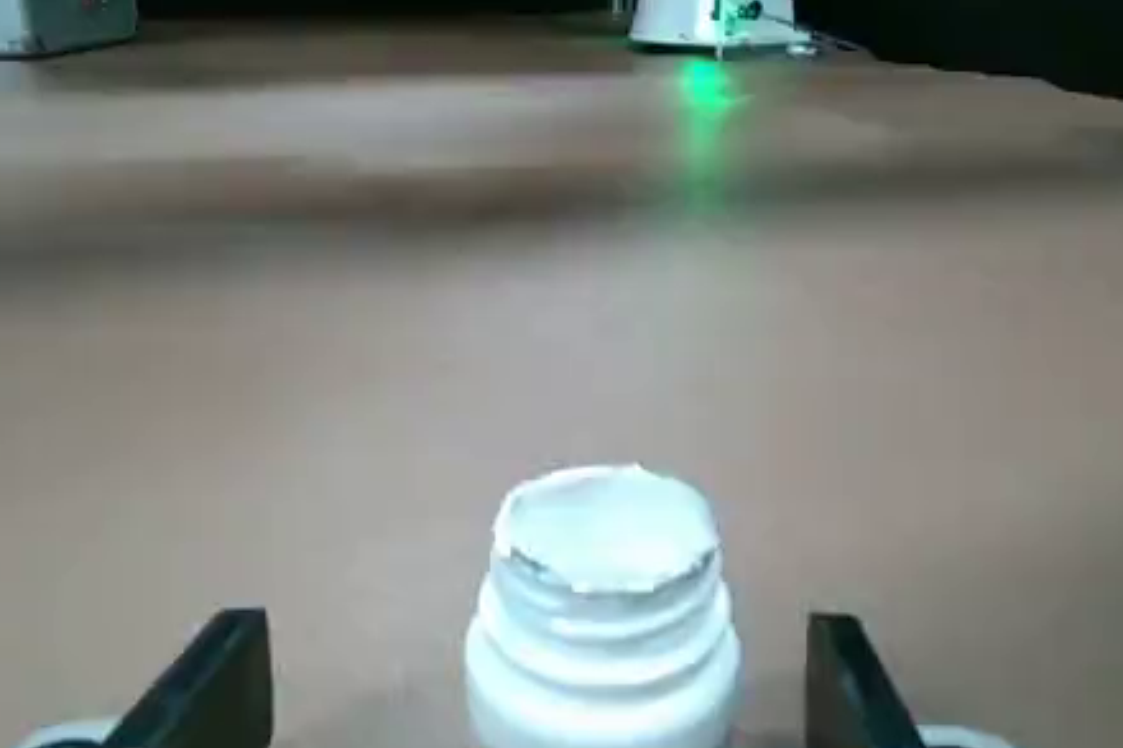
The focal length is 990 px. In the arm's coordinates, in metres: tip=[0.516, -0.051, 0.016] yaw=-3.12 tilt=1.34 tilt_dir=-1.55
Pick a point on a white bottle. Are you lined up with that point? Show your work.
White bottle: pixel (603, 705)
Spot straight below the gripper: (547, 722)
Offset right in the picture: about 0.010 m
Offset up in the picture: about -0.040 m
Picture right, in the arm's axes = (cos(yaw), sin(yaw)) = (cos(-3.12), sin(-3.12)) = (-1.000, -0.022)
Picture up, in the arm's axes = (-sin(yaw), cos(yaw)) = (0.022, -1.000)
Move = offset right * picture right + offset up * picture up = 0.010 * (-1.000, -0.022) + (-0.040) * (0.022, -1.000) = (-0.011, 0.040) m
Goal = tip + move = (0.516, -0.051) + (-0.011, 0.040) = (0.505, -0.011) m
Length of the move = sqrt((-0.011)^2 + 0.040^2) = 0.041 m
Lined up (within 0.02 m)? 0.041 >= 0.02, so no
